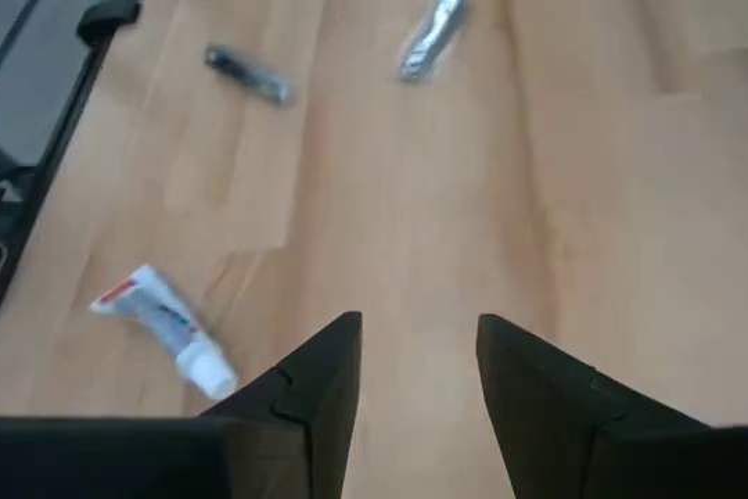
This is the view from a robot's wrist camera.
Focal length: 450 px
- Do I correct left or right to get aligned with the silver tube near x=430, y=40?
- right
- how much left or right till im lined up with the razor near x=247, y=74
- left by 4.2 inches
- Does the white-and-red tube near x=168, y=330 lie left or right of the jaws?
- left
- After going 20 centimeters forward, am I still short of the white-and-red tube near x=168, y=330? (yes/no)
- no
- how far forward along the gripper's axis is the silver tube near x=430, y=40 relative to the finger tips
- 8.6 inches
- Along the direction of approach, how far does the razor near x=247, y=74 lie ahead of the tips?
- 9.2 inches
